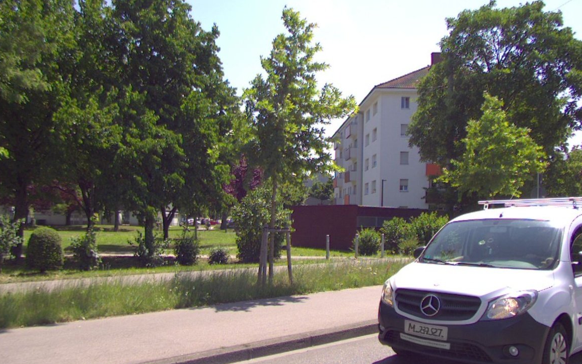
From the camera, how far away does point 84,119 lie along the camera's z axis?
1361 cm

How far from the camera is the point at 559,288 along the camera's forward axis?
4945mm

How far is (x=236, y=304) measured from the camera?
8.27 meters

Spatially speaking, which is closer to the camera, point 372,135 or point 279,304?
point 279,304

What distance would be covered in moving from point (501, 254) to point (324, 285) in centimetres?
435

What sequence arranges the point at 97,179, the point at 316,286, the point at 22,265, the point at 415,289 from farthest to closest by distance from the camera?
the point at 97,179
the point at 22,265
the point at 316,286
the point at 415,289

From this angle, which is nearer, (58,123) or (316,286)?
(316,286)

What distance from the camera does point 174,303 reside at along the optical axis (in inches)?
308

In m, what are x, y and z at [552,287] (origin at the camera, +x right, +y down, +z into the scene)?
(2.46, 0.97, 4.92)

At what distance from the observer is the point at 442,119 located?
2832 cm

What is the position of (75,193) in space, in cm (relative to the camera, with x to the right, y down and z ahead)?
(-1284, 60, 2886)

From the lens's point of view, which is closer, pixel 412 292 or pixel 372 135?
pixel 412 292

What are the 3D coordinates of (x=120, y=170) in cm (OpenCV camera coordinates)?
(-524, -35, 1498)

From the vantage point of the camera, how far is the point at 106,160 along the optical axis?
15.3m

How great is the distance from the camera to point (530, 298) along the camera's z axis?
15.8 ft

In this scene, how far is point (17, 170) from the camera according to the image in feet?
51.5

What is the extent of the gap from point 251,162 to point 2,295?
517cm

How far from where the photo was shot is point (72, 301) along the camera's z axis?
719 cm

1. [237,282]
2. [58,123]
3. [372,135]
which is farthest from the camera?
[372,135]

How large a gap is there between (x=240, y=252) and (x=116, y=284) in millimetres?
9609

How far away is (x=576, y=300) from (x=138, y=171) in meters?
14.7

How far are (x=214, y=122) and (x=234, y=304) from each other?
11.1m

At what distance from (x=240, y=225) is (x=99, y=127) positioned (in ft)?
20.1
